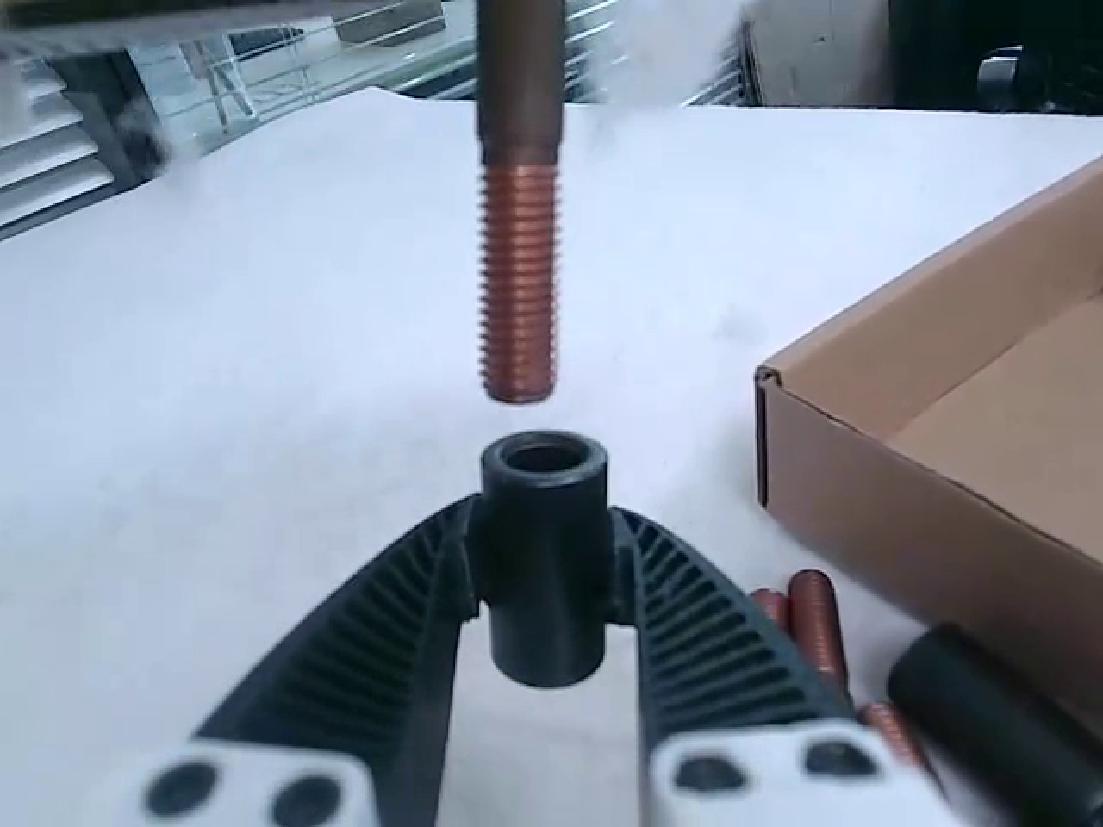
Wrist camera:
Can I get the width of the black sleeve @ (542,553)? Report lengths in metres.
about 0.023m

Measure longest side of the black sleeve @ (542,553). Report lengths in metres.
about 0.042m

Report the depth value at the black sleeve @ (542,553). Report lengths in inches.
about 4.7in

